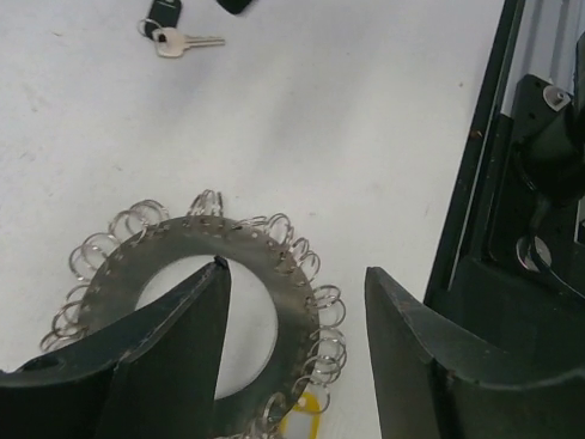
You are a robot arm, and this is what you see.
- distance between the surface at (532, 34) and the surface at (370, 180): 26.3 cm
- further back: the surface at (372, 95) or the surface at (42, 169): The surface at (372, 95)
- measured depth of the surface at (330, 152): 35.0 cm
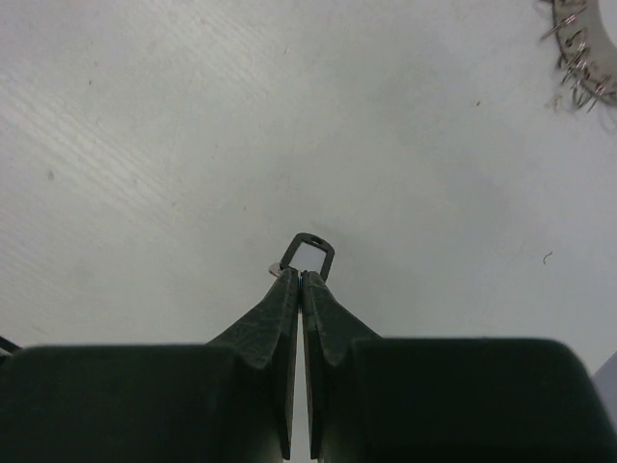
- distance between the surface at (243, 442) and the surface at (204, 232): 17.4 cm
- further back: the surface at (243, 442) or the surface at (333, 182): The surface at (333, 182)
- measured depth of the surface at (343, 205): 22.4 cm
